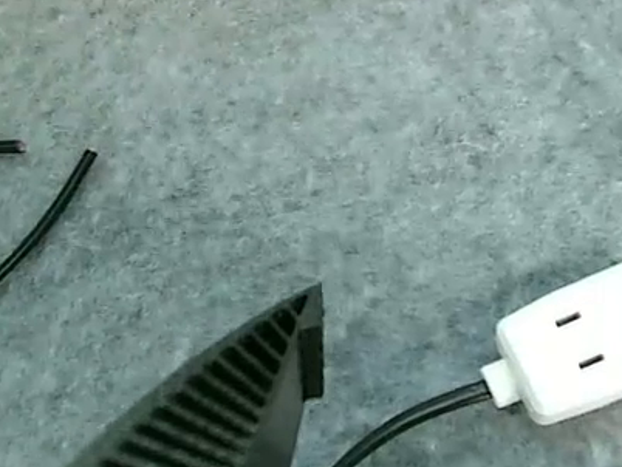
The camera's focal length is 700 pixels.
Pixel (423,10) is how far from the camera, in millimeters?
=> 221 millimeters
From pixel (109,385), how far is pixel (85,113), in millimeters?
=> 88 millimeters
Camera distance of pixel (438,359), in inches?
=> 7.8 inches
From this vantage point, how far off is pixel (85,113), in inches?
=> 9.3 inches
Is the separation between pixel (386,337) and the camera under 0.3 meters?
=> yes
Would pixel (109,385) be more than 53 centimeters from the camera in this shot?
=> no
